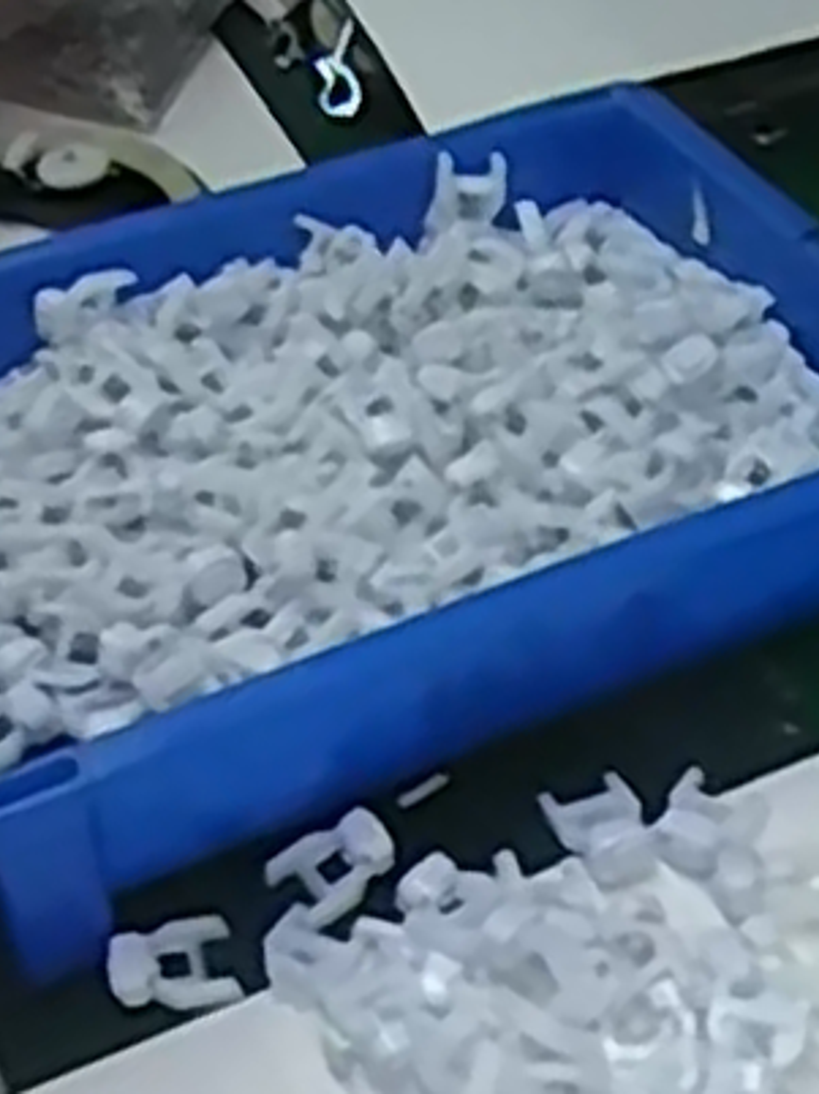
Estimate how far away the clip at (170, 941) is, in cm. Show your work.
Edges: (107, 984), (241, 984)
Actual span ≈ 3.2 cm
Span in the image = 241 - 107 = 134 px
Focal length ≈ 1790 px
Distance = focal length * actual span / span in the image = 1790 * 3.2 / 134 = 42.7 cm
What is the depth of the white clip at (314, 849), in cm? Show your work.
Edges: (289, 912), (393, 842)
Actual span ≈ 3.1 cm
Span in the image = sqrt((393 - 289)^2 + (912 - 842)^2) = 125 px
Distance = focal length * actual span / span in the image = 1790 * 3.1 / 125 = 44.4 cm
